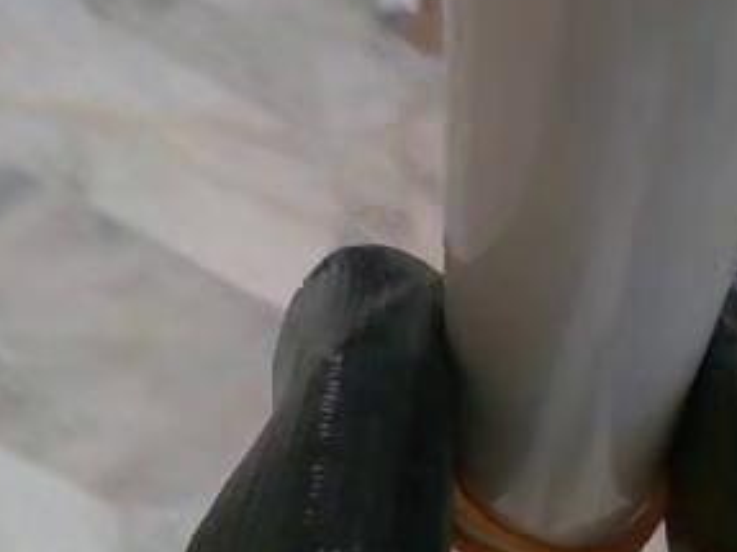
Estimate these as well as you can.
what depth is the point at x=24, y=245 at
1) 1.121 metres
2) 0.250 metres
3) 2.373 metres
4) 0.530 metres
=> 1
what depth is the point at x=42, y=545 at
1) 1.701 metres
2) 0.266 metres
3) 0.494 metres
4) 0.917 metres
=> 4
what depth is the point at x=55, y=196 at
1) 1.182 metres
2) 0.570 metres
3) 0.821 metres
4) 1.703 metres
=> 1
what depth is the point at x=627, y=234 at
1) 0.066 metres
2) 0.142 metres
3) 0.030 metres
4) 0.014 metres
=> 1
what depth is the point at x=679, y=163 at
1) 0.063 metres
2) 0.177 metres
3) 0.106 metres
4) 0.038 metres
=> 1
what depth is the point at x=139, y=532 at
1) 0.478 metres
2) 0.948 metres
=> 2
How far is the point at x=620, y=550 from me, looking through this camera?
1) 0.211 metres
2) 0.455 metres
3) 0.098 metres
=> 3
